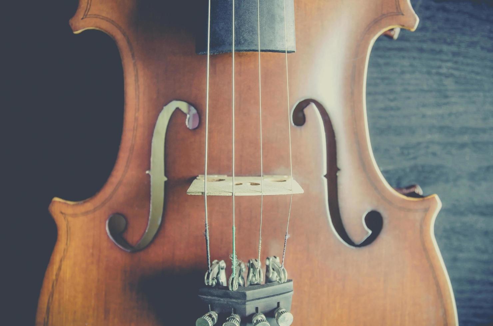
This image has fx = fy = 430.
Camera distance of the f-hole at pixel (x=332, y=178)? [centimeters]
19.7 centimeters
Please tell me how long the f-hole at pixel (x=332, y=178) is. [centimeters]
7.3 centimeters
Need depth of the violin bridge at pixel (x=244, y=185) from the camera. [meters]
0.182 meters
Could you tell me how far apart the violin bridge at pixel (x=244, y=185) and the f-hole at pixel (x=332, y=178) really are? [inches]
1.7 inches
